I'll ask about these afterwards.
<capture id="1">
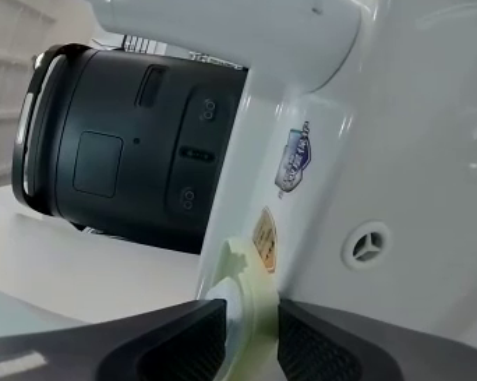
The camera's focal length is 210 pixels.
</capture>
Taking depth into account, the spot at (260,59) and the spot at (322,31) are 3.0 cm apart.
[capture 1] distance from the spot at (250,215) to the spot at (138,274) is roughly 34.6 cm
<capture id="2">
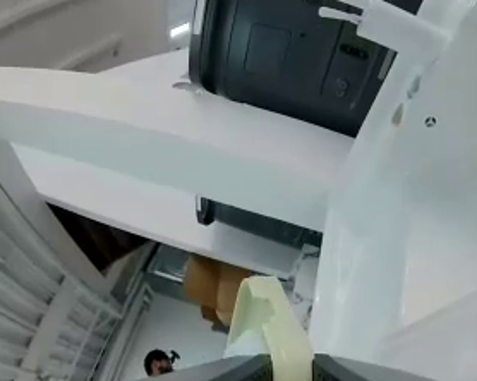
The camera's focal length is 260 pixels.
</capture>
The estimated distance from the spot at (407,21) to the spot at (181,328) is 411.0 cm.
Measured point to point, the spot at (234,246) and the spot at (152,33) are 492.7 cm apart.
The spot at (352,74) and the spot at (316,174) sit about 34.6 cm from each other.
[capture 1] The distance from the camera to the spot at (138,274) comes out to 39.0 cm.
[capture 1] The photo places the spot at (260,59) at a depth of 8.9 cm.
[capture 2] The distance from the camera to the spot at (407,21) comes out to 26.5 cm.
